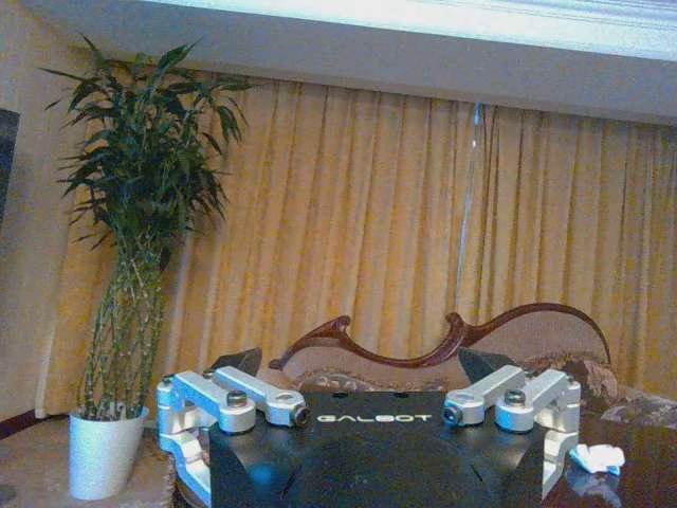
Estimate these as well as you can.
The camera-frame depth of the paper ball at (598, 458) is 59.2 centimetres.
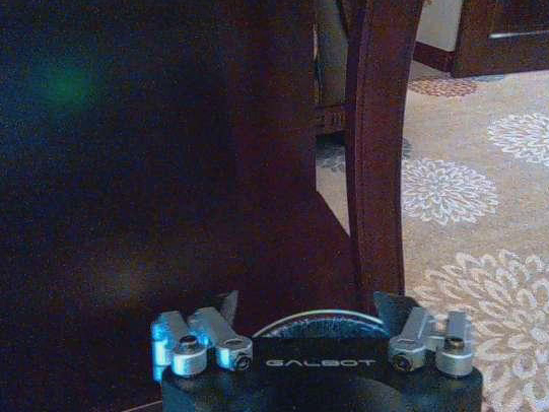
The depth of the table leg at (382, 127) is 47.5 centimetres.
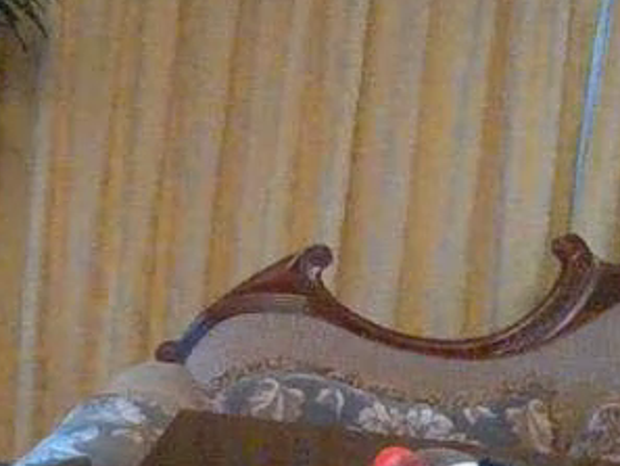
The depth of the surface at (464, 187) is 234.5 centimetres.
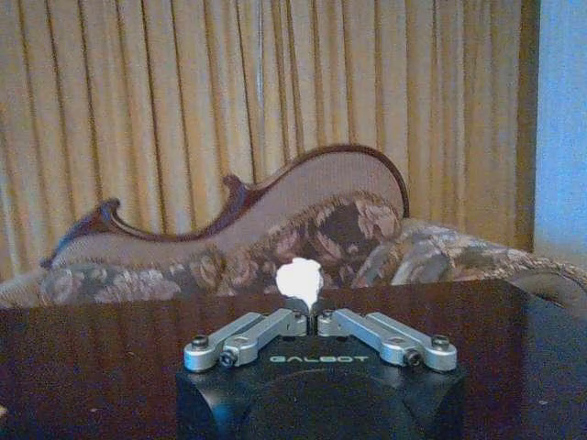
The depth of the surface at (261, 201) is 163.6 centimetres.
